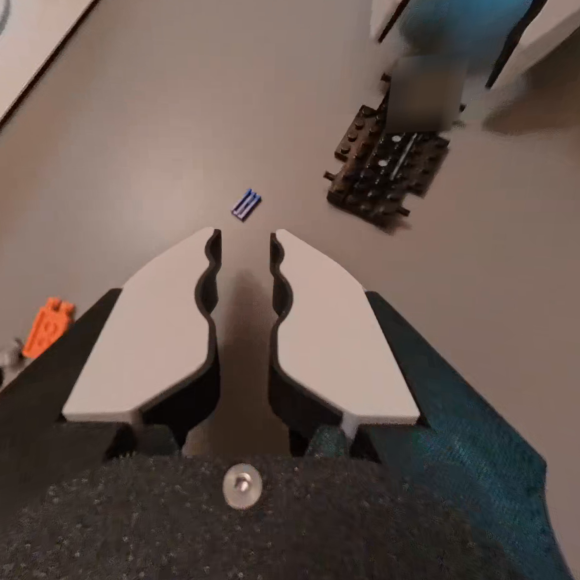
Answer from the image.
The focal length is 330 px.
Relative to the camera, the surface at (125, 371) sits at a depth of 7 cm.
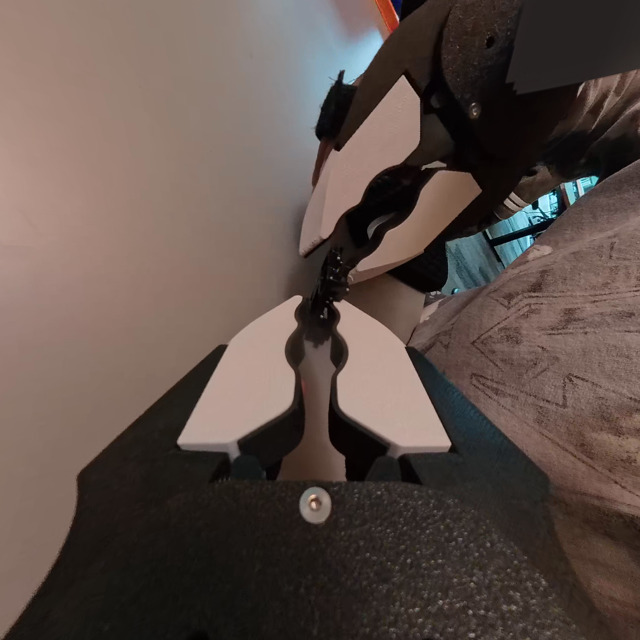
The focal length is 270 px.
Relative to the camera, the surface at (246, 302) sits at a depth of 17 cm.
